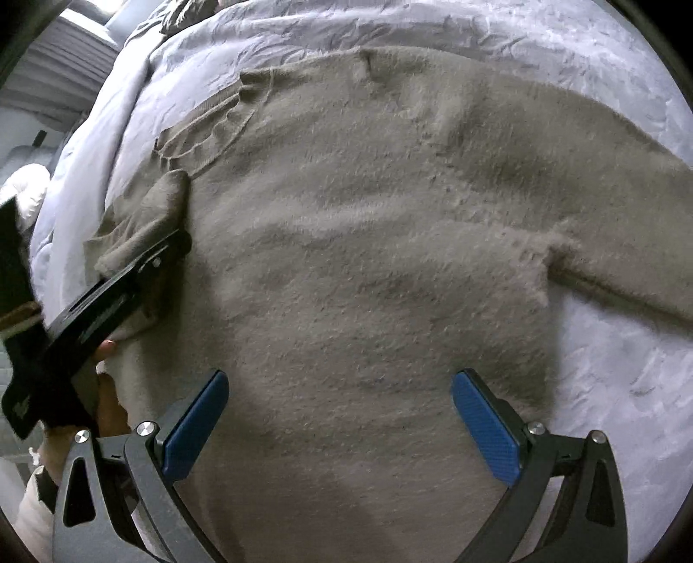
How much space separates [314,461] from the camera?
0.347 ft

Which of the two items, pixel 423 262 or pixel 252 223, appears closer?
pixel 423 262

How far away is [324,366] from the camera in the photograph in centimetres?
11.1

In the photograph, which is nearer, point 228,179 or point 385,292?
point 385,292

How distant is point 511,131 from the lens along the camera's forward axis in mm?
92

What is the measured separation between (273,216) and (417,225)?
7.1 centimetres

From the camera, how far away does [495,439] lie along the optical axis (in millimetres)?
64

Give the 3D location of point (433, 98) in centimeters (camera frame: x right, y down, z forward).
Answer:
(5.0, -10.6, 10.7)

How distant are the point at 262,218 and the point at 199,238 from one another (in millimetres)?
49

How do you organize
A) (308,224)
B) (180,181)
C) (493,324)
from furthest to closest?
(180,181) > (308,224) > (493,324)

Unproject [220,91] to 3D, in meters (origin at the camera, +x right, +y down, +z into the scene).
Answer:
(-0.108, -0.186, 0.169)

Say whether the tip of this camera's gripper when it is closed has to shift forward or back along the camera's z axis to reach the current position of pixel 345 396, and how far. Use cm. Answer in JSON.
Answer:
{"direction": "back", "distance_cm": 2.3}

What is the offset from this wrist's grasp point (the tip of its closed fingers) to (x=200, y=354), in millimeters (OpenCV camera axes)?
(-80, -5, 5)

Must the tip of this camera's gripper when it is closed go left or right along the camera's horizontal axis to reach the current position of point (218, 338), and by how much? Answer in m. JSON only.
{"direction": "left", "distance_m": 0.066}

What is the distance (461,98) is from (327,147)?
0.258 feet

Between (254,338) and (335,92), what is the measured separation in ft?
0.491

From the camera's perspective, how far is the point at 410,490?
0.090 m

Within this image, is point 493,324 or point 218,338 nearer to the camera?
point 493,324

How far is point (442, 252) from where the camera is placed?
102 millimetres

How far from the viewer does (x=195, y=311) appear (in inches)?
5.45

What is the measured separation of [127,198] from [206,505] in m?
0.305

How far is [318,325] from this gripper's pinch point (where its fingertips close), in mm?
30

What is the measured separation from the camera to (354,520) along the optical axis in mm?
94

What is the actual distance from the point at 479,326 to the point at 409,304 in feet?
0.099

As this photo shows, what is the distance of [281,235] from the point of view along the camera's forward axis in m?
0.125

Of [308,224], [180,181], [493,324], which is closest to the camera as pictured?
[493,324]

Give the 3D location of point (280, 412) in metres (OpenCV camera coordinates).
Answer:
(-0.027, 0.053, 0.114)
